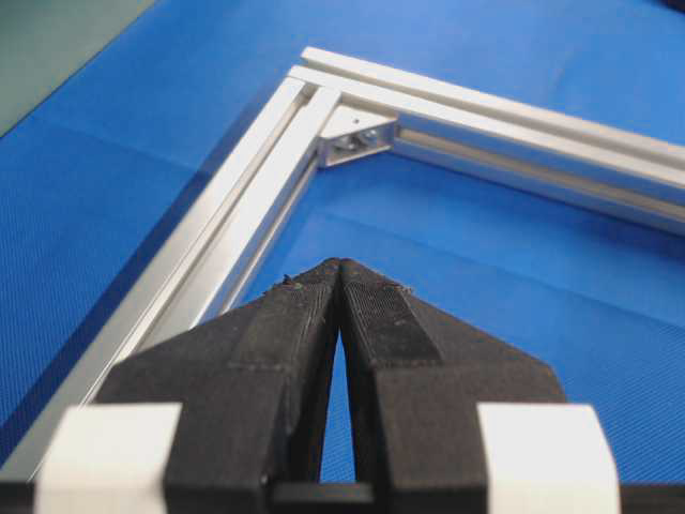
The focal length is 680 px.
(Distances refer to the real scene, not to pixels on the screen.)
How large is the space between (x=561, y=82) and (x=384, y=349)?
13.83 inches

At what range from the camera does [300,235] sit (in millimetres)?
302

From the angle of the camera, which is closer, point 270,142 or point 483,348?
point 483,348

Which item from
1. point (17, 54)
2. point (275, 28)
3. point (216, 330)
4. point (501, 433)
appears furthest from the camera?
point (275, 28)

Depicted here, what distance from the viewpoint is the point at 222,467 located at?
64 mm

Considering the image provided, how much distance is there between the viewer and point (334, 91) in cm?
33.2

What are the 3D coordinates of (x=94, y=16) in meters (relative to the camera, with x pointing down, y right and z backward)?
(-0.141, -0.141, -0.405)

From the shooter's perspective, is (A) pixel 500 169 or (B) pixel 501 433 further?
(A) pixel 500 169

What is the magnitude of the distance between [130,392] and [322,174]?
0.260 meters

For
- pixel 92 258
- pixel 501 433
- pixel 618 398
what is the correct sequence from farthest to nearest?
pixel 92 258 → pixel 618 398 → pixel 501 433

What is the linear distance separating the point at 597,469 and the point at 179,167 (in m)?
0.286

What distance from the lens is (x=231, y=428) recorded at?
0.069 metres

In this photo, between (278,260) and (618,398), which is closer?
(618,398)

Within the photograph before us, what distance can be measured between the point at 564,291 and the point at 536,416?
236mm

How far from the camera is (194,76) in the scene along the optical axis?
1.229ft

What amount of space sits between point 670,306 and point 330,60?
7.79 inches

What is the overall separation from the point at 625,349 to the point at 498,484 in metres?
0.236

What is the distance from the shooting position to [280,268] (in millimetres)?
288

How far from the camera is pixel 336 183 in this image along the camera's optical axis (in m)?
0.326

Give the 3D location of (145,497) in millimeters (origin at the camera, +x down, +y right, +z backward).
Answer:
(23, -17, -63)

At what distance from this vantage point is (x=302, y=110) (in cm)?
33.3

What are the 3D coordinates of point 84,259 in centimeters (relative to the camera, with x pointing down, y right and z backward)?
(0.3, -10.3, -28.5)

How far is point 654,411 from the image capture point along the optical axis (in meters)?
0.256
